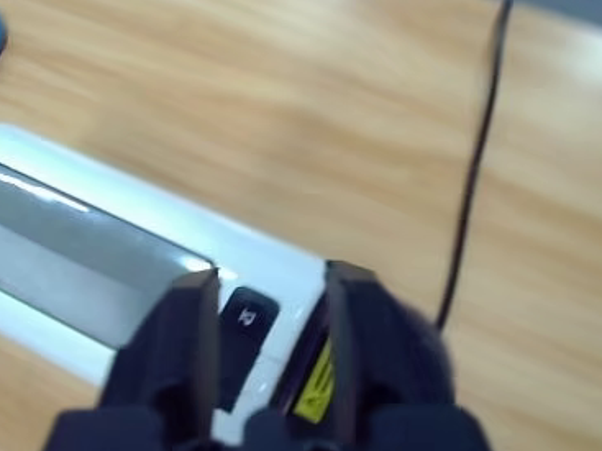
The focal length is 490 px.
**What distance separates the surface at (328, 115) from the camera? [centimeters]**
46 centimeters

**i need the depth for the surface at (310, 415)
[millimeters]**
222 millimeters

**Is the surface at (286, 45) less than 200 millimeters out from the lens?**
no

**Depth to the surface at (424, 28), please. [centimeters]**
47 centimeters

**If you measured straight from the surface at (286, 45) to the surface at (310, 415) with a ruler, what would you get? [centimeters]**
36 centimeters

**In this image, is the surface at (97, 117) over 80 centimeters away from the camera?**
no

